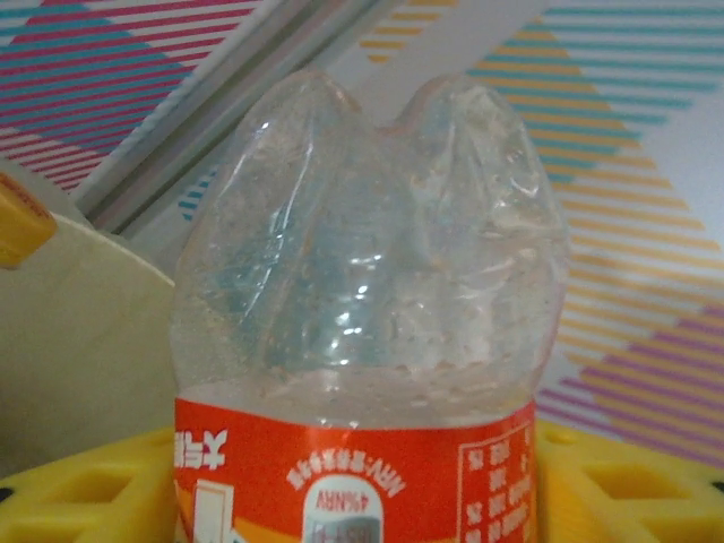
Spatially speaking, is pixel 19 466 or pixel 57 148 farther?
pixel 57 148

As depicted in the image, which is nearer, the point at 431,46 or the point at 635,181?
the point at 635,181

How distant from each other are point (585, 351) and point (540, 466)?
17.8 cm

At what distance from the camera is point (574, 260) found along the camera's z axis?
236 millimetres

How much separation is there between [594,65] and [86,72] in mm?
274

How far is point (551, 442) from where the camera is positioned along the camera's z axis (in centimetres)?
7.8

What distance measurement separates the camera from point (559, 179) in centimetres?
23.8

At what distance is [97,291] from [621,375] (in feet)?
0.848

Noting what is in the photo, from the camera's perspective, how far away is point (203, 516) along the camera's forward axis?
62 millimetres

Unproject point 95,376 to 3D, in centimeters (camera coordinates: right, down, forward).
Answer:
(-13.1, 5.2, 22.3)

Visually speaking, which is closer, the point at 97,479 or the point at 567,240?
the point at 97,479

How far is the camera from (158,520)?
0.070 metres

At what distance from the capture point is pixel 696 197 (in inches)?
8.49

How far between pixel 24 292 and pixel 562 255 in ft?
0.836

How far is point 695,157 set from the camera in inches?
8.50

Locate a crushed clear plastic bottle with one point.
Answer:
[362, 284]

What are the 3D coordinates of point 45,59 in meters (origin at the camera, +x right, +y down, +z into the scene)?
(-0.157, -0.108, 0.223)

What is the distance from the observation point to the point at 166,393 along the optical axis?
0.749 ft
